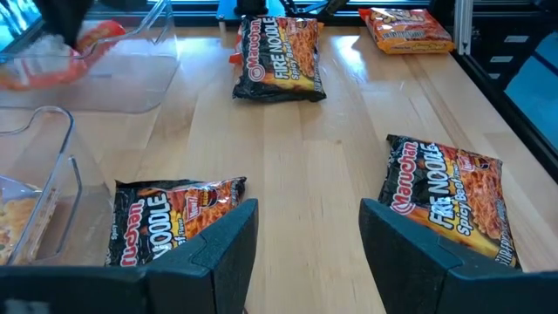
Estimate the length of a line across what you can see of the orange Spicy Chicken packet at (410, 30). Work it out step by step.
Physical span ≈ 12.5 cm
Edge pixels: (370, 30), (445, 30)
Apparent span = 445 − 370 = 75 px
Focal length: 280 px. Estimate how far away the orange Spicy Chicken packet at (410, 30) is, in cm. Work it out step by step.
Depth = focal length × physical span / apparent span = 280 × 12.5 / 75 = 46.7 cm
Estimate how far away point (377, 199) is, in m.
0.296
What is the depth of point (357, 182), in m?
0.309
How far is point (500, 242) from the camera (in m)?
0.227
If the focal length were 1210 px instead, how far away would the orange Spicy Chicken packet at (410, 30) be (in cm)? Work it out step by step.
Depth = focal length × physical span / apparent span = 1210 × 12.5 / 75 = 201.7 cm
